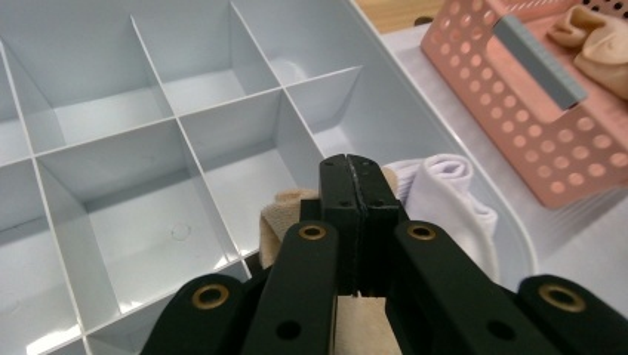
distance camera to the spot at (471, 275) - 2.3 inches
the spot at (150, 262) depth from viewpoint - 7.0 inches
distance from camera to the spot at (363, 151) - 9.3 inches
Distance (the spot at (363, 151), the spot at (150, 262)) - 6.2 inches
